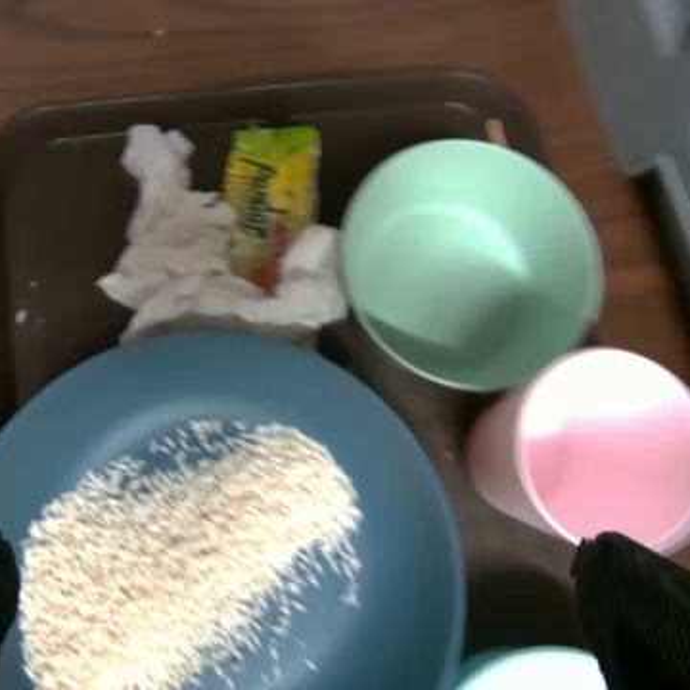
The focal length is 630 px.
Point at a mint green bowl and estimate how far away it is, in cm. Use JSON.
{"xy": [472, 255], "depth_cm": 32.3}
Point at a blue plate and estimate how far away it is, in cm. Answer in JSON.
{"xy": [173, 380], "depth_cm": 28.0}
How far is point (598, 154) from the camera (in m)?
0.349
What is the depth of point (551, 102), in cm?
35.2
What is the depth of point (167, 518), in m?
0.284
